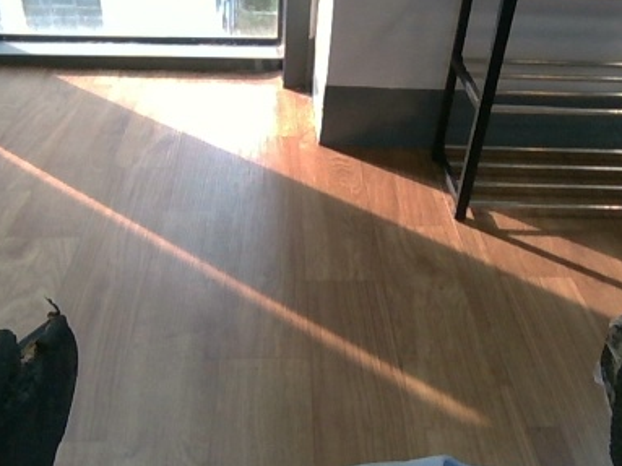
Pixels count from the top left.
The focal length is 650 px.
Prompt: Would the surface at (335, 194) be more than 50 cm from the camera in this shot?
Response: yes

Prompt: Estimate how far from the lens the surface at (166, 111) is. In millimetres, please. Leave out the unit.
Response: 1303

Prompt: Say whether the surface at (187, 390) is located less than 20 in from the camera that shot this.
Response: no

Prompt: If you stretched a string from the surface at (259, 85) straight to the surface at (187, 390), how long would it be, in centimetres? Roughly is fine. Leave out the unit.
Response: 88

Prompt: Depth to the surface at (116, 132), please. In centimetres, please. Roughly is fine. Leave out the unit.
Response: 122

